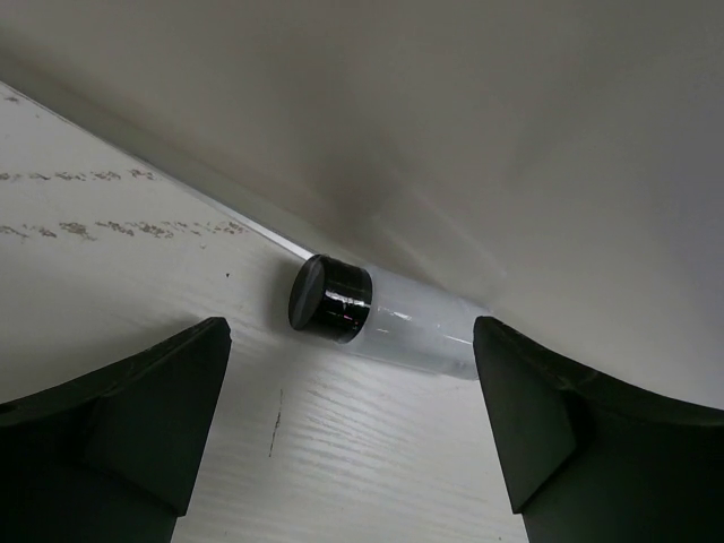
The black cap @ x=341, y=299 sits 14 millimeters from the gripper's fingertips.
